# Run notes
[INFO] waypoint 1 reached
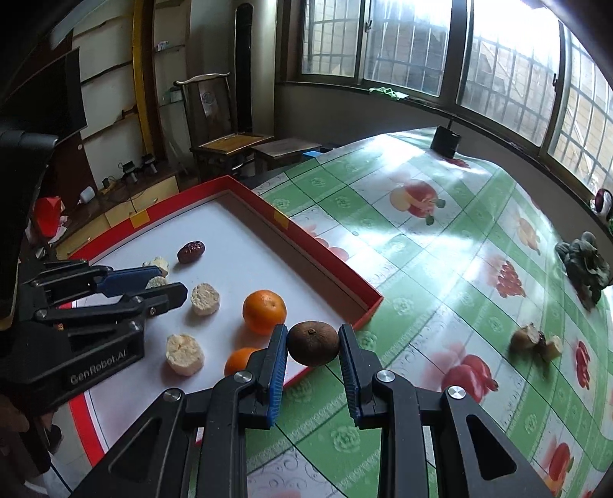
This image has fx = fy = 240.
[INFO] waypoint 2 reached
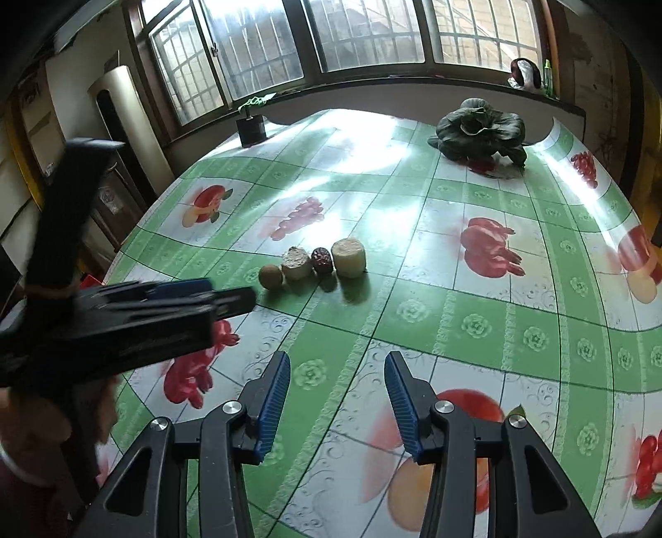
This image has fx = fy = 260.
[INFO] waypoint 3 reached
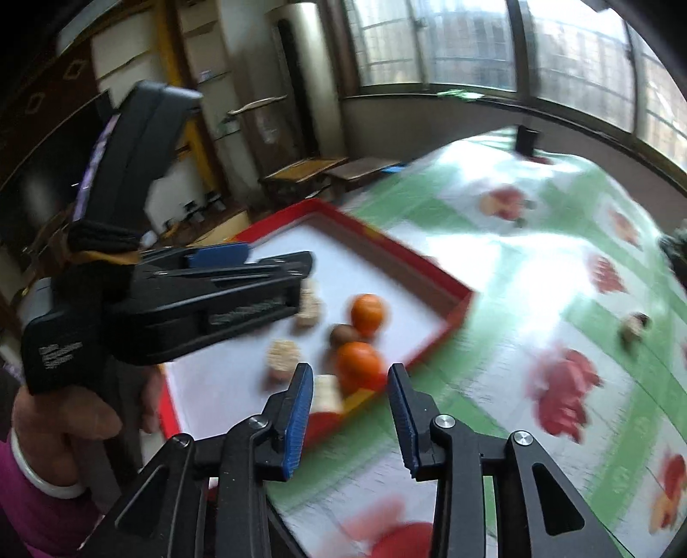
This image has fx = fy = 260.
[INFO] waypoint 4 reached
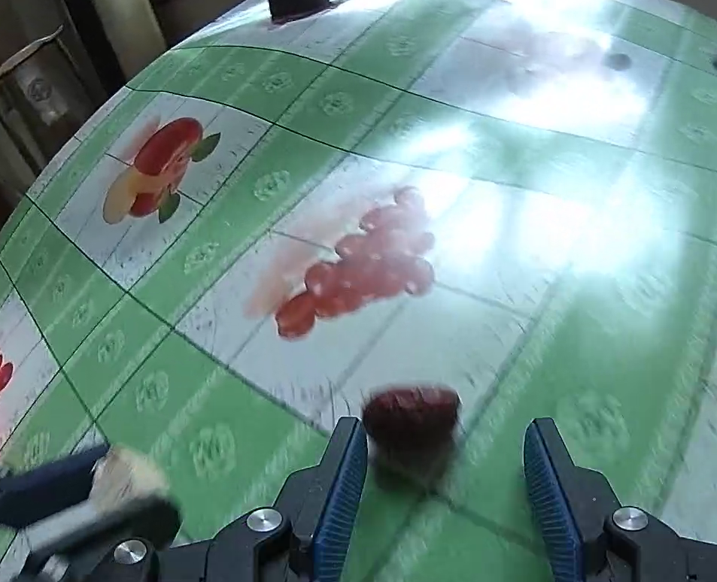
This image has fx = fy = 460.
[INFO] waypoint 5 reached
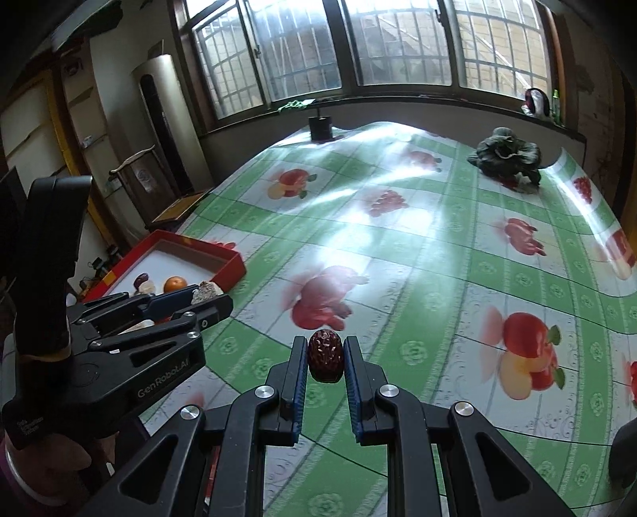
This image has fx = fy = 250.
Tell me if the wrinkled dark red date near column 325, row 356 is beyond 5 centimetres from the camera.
yes
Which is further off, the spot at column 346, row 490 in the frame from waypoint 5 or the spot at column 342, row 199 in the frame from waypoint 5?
The more distant is the spot at column 342, row 199 in the frame from waypoint 5.
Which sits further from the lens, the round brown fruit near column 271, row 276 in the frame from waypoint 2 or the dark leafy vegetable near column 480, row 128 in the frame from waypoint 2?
The dark leafy vegetable is more distant.
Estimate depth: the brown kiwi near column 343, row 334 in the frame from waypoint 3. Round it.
19 centimetres or so.
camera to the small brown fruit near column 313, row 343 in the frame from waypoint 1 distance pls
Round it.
Close to 10 centimetres.
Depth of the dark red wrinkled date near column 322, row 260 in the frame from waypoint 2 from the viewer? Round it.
Estimated at 21 centimetres.
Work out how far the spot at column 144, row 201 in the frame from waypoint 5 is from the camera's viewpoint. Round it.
Roughly 137 centimetres from the viewpoint.
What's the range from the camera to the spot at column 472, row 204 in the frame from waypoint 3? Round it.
The spot at column 472, row 204 in the frame from waypoint 3 sits about 32 centimetres away.
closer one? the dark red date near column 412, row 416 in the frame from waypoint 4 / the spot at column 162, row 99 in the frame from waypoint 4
Pretty sure it's the dark red date near column 412, row 416 in the frame from waypoint 4.
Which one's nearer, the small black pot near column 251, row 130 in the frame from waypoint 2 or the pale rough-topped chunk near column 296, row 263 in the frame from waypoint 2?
Going with the pale rough-topped chunk.
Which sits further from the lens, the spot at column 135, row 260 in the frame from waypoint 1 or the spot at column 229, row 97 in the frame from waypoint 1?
It would be the spot at column 229, row 97 in the frame from waypoint 1.
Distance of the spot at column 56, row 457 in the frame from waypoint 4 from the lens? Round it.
Roughly 18 centimetres from the viewpoint.
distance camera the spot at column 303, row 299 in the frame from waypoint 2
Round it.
Close to 21 centimetres.
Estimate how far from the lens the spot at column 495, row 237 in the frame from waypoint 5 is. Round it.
Its depth is about 26 centimetres.
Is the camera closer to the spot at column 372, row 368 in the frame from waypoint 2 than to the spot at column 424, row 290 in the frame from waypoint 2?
yes
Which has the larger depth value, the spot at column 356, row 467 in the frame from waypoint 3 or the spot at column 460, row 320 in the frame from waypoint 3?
That's the spot at column 460, row 320 in the frame from waypoint 3.
